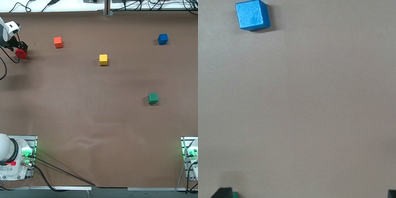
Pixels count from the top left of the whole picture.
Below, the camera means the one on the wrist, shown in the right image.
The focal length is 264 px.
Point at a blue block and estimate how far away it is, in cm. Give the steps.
Pixel: (252, 15)
Opposite edges: (237, 18), (268, 12)
Size in the image = √((268 − 237)² + (18 − 12)²) = 32 px
Physical size ≈ 6.2 cm
Depth = focal length × physical size ÷ size in the image = 264 × 6.2 ÷ 32 = 51.1 cm
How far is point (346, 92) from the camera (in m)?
0.576
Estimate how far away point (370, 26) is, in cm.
54.9
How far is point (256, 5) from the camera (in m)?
0.503
